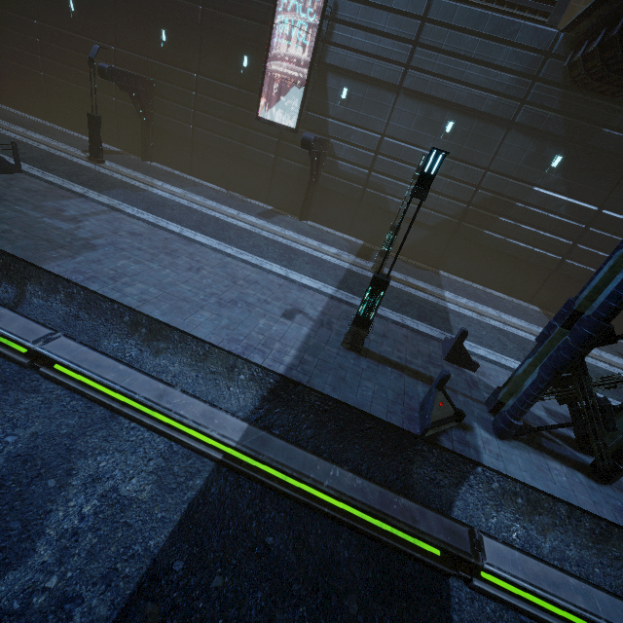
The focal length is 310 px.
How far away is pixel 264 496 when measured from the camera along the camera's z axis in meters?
6.27

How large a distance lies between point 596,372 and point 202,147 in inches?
985

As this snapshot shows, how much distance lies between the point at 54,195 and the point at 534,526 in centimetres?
1924

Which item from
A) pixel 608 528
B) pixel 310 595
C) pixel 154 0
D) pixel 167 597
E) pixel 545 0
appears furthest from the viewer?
pixel 154 0

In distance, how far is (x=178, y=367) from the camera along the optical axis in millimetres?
7980

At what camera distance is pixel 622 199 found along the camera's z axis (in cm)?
1591

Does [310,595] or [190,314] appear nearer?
[310,595]

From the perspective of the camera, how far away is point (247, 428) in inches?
261

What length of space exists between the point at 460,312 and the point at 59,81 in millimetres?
30153

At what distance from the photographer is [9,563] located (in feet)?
14.8

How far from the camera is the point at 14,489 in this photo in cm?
523

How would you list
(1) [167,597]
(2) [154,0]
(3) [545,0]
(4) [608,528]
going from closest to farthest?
(1) [167,597]
(4) [608,528]
(3) [545,0]
(2) [154,0]

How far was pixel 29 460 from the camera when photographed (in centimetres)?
564

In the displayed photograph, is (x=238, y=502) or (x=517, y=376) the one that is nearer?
(x=238, y=502)

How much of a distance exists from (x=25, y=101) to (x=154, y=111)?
37.3ft

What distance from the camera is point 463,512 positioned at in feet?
22.9

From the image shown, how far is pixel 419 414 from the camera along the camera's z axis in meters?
7.99

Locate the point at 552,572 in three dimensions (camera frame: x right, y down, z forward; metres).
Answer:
(4.55, 4.94, 5.88)

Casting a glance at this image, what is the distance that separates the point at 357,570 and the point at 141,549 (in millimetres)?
3740

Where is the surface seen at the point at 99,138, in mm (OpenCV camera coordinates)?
(-11979, -9776, 17625)

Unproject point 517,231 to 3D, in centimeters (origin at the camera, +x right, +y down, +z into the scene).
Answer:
(1166, -455, 1764)

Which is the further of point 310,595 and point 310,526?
point 310,526

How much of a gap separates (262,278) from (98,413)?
6730mm
